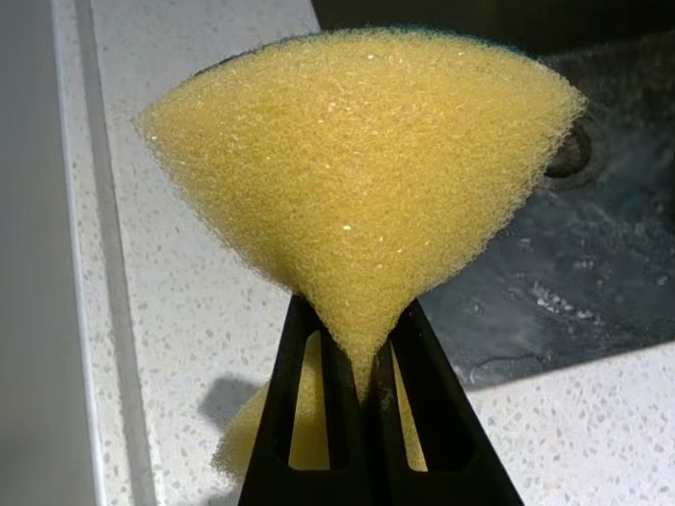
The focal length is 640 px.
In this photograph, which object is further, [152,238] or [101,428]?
[152,238]

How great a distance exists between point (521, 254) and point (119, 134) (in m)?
0.415

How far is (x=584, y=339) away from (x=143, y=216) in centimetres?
42.5

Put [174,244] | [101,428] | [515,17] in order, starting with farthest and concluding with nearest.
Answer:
[515,17] > [174,244] > [101,428]

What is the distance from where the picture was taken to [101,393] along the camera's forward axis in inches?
11.19

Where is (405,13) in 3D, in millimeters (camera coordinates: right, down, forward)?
(67, -239, 661)

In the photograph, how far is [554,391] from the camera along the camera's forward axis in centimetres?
33.7

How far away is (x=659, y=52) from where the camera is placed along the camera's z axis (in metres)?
0.767

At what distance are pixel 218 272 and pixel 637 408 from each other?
9.31 inches

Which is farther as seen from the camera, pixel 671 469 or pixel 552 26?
pixel 552 26

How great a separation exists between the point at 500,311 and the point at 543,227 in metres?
0.108

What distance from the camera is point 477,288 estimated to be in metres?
0.629

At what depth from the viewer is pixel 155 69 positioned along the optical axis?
436 millimetres

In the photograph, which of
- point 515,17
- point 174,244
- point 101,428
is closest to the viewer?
point 101,428

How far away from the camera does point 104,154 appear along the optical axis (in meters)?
0.384

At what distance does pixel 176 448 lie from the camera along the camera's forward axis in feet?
1.035

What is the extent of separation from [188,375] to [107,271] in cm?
6.9

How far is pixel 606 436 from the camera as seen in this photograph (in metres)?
0.326

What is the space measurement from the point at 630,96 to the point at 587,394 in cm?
51.7

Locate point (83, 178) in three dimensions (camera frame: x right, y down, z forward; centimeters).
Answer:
(-13.7, -4.0, 34.0)

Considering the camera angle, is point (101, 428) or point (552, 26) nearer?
point (101, 428)

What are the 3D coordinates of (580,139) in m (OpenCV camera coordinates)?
(0.265, -0.123, 0.720)

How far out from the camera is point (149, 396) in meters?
0.328
